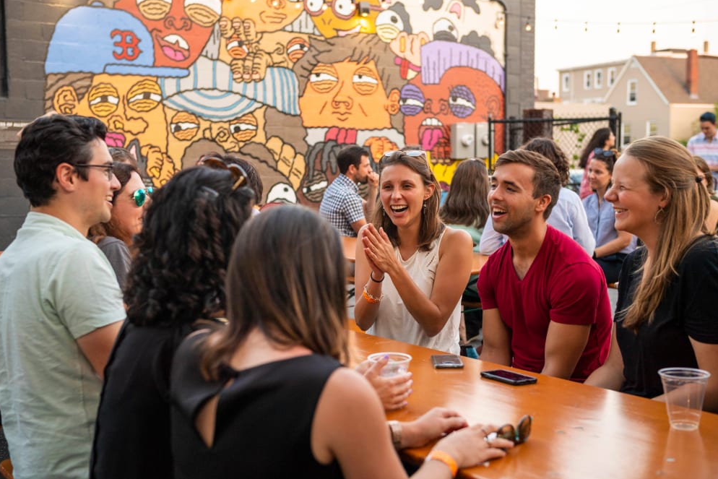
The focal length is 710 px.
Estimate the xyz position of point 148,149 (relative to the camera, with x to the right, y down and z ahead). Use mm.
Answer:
(-2377, -1011, 8005)

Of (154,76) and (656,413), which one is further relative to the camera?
(154,76)

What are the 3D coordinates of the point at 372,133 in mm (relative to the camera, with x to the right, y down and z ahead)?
(185, -1472, 9836)

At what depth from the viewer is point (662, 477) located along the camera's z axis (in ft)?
5.42

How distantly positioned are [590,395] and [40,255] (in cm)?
176

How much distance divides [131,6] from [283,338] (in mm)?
7342

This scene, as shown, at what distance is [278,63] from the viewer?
894cm

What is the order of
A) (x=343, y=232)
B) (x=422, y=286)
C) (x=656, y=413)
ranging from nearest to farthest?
1. (x=656, y=413)
2. (x=422, y=286)
3. (x=343, y=232)

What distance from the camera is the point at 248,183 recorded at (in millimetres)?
1864

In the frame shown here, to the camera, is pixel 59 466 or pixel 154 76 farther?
pixel 154 76

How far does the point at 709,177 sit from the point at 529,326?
1.26 m

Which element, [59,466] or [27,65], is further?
[27,65]

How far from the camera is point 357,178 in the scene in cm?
774

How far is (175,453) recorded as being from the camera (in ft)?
5.09

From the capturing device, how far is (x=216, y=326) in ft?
5.54

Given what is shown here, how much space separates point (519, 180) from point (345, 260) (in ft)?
6.19

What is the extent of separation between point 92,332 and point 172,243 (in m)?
0.56

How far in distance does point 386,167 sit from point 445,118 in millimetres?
7339

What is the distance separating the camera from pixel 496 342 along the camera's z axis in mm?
3231

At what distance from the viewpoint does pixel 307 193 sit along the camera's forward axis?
9257mm

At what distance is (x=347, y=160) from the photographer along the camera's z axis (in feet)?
25.1

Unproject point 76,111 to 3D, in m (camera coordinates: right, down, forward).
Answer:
(-2.99, -1.35, 7.50)

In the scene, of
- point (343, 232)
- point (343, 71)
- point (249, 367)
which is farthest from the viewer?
point (343, 71)
